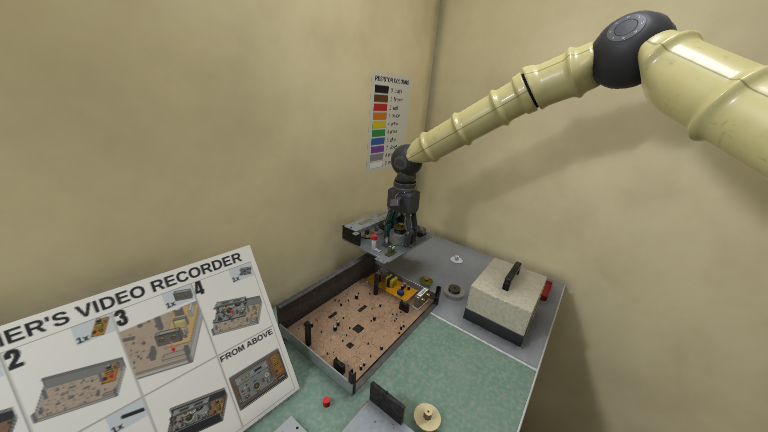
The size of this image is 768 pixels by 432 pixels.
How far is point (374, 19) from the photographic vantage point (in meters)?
0.771

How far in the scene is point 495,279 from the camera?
77.8 cm

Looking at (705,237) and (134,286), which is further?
(705,237)

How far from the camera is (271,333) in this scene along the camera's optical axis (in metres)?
0.559

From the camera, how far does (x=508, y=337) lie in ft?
2.363

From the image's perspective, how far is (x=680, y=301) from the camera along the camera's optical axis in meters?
0.816

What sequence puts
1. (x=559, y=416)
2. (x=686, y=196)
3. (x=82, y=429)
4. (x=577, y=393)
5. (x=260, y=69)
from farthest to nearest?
(x=559, y=416), (x=577, y=393), (x=686, y=196), (x=260, y=69), (x=82, y=429)

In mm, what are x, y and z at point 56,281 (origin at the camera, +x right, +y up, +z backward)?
(-486, -97, -432)

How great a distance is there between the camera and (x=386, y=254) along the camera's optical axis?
2.659ft

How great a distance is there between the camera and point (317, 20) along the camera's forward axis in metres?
0.642

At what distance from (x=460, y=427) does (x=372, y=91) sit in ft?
2.720

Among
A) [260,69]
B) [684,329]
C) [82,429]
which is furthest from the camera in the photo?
[684,329]

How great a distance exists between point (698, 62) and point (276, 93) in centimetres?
68.8

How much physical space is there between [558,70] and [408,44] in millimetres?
524

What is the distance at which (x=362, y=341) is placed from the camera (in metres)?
0.685

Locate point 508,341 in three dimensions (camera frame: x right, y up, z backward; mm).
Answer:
(312, -315, -731)

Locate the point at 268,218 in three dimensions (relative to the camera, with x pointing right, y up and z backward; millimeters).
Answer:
(-275, -6, -694)

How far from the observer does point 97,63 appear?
15.74 inches

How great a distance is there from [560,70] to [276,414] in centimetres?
81.5

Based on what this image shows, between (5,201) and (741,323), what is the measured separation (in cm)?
148.7

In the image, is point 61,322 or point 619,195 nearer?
point 61,322

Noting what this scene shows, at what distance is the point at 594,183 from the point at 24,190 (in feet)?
3.913

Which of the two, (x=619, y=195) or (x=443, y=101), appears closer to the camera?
(x=619, y=195)
